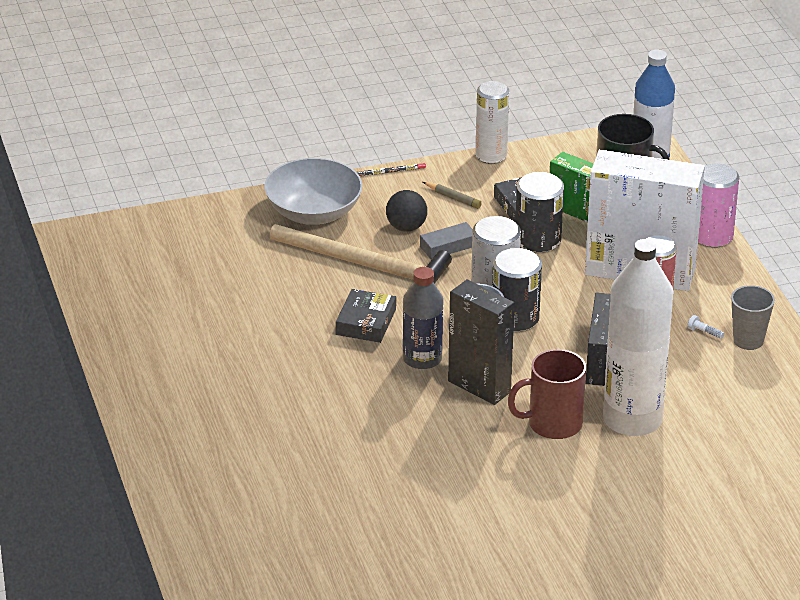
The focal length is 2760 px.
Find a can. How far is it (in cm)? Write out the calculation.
Pixel: (519, 284)
Edges: (517, 248), (517, 331)
Apparent size = 331 - 248 = 83 px
True size: about 12.7 cm
Distance from the camera = focal length * true size / apparent size = 2760 * 12.7 / 83 = 422.3 cm
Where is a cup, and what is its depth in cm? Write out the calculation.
Pixel: (751, 315)
Edges: (753, 285), (753, 349)
Apparent size = 349 - 285 = 64 px
True size: about 9.7 cm
Distance from the camera = focal length * true size / apparent size = 2760 * 9.7 / 64 = 418.3 cm
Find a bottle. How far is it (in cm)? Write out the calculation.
Pixel: (656, 99)
Edges: (634, 102), (673, 105)
Apparent size = sqrt((673 - 634)^2 + (105 - 102)^2) = 39 px
True size: about 6.3 cm
Distance from the camera = focal length * true size / apparent size = 2760 * 6.3 / 39 = 445.8 cm
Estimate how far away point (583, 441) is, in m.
4.000
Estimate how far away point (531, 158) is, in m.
4.578
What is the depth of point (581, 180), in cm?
439.4
